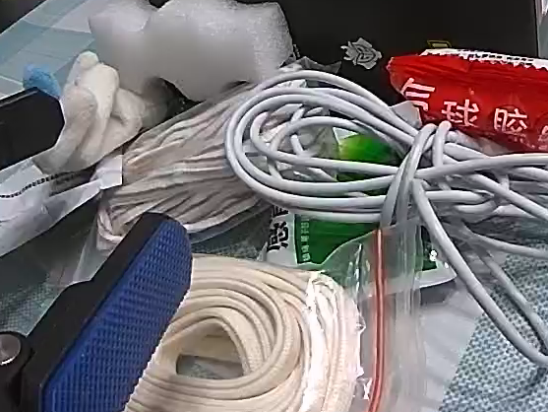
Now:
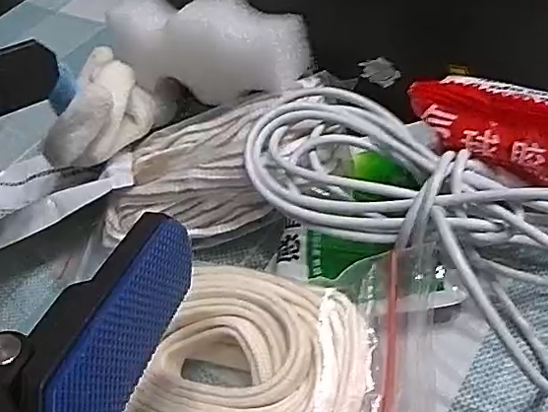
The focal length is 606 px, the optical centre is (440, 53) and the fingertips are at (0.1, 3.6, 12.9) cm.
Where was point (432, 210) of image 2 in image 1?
[412, 184]
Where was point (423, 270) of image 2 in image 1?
[408, 248]
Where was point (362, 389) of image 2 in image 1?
[353, 374]
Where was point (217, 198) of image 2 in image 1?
[205, 191]
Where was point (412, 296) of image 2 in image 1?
[401, 275]
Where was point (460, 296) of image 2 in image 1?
[451, 273]
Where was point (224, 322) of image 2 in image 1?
[214, 313]
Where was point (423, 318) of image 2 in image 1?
[411, 298]
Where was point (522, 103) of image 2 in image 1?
[501, 69]
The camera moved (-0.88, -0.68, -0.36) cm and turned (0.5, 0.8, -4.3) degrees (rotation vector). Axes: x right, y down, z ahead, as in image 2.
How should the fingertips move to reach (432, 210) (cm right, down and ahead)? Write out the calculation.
Match in image 1: (412, 184)
Lens distortion: small
Without the rotation = (412, 184) rotated by (-0.5, -0.8, 4.3) degrees = (393, 187)
Shift in x = 393 − 432 = -39 px
Pixels from centre = 393 − 440 = -47 px
Depth = (focal length × move right − pixels from centre × move ahead) / shift = (606 × (-0.88) − (-47) × (-0.36)) / (-39) = (-533.28 − 16.92) / (-39) = -550.2 / (-39) = 14.1 cm
Right of the camera = (x − centre x) × depth / focal length = (432 − 440) × 14.1 / 606 = -0.2 cm
Down from the camera = (y − centre y) × depth / focal length = (210 − 53) × 14.1 / 606 = 3.7 cm
From the fingertips = (right, down, depth) − fingertips = (-0.2, 3.7, 14.1) − (0.1, 3.6, 12.9) = (-0.3, 0.1, 1.2) cm
Would the fingertips close on that exact spot? maybe
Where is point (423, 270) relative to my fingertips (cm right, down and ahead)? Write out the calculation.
Match in image 1: (408, 248)
Lens distortion: small
Without the rotation = (408, 248) rotated by (-0.5, -0.8, 4.3) degrees = (385, 251)
Shift in x = 385 − 423 = -38 px
Pixels from centre = 385 − 440 = -55 px
Depth = (focal length × move right − pixels from centre × move ahead) / shift = (606 × (-0.88) − (-55) × (-0.36)) / (-38) = (-533.28 − 19.8) / (-38) = -553.08 / (-38) = 14.6 cm
Right of the camera ≈ -0.4 cm
Down from the camera ≈ 5.5 cm
From the fingertips = (right, down, depth) − fingertips = (-0.4, 5.5, 14.6) − (0.1, 3.6, 12.9) = (-0.5, 1.9, 1.7) cm
Would the fingertips close on that exact spot? no
